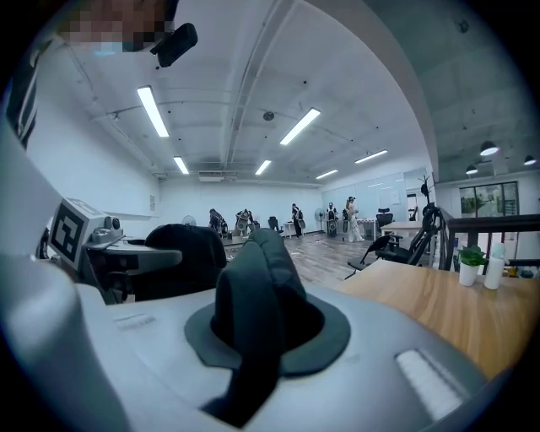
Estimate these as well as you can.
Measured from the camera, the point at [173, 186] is 4.66 meters away.
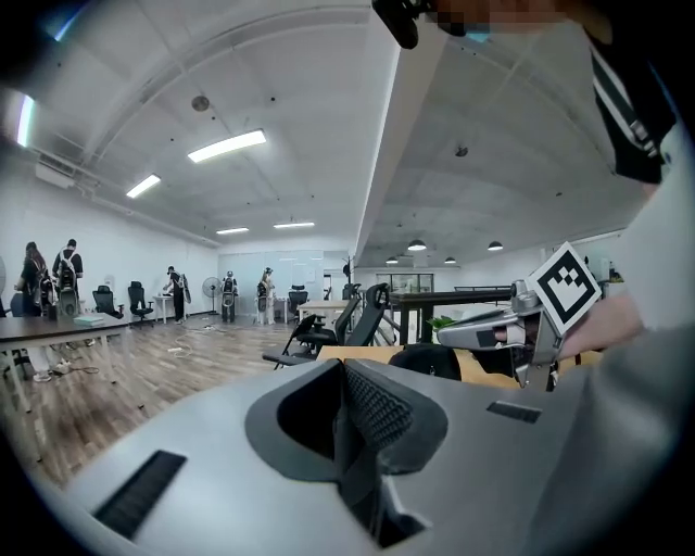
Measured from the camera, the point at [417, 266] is 6.04 meters away.
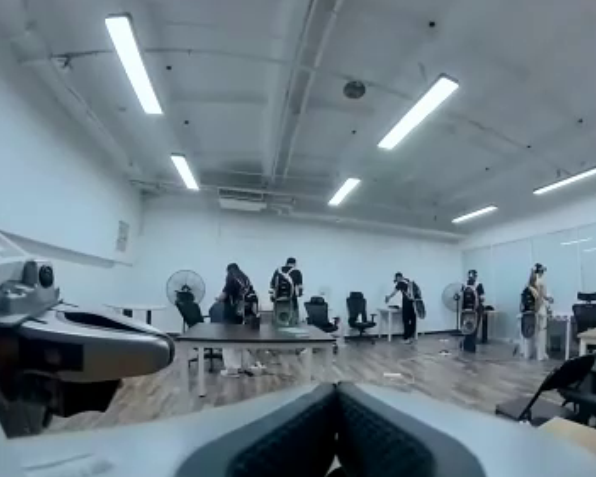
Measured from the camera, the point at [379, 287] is 5.86 meters away.
